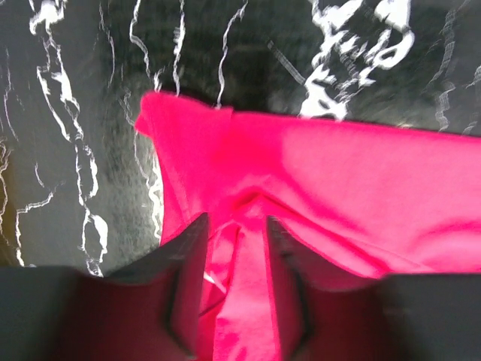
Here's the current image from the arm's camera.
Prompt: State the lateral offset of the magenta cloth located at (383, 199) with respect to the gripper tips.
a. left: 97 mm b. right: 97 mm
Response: b. right: 97 mm

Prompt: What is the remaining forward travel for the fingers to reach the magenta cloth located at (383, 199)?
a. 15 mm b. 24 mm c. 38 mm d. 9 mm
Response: c. 38 mm

